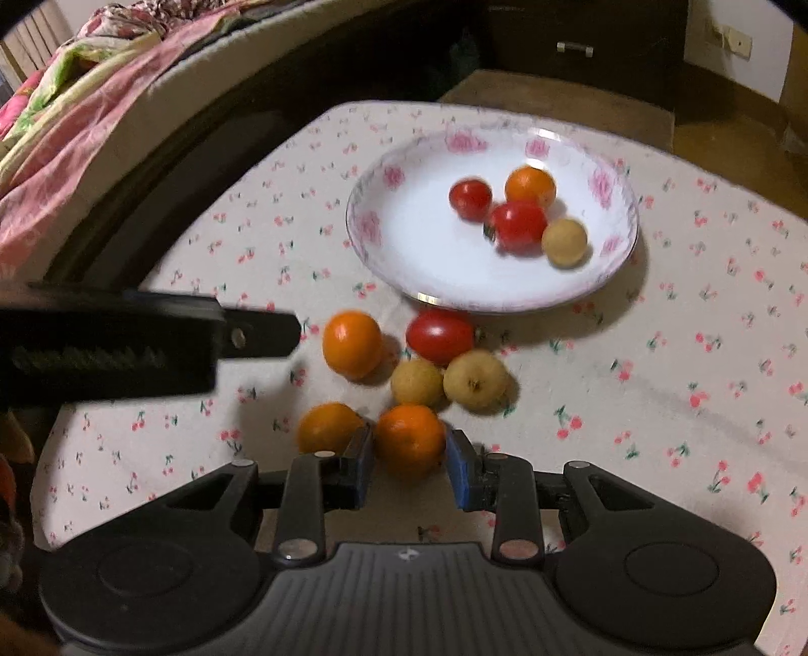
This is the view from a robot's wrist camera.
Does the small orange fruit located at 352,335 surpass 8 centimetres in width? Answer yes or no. No
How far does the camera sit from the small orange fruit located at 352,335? 18.9 centimetres
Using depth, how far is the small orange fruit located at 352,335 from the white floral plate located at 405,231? 9.6 centimetres
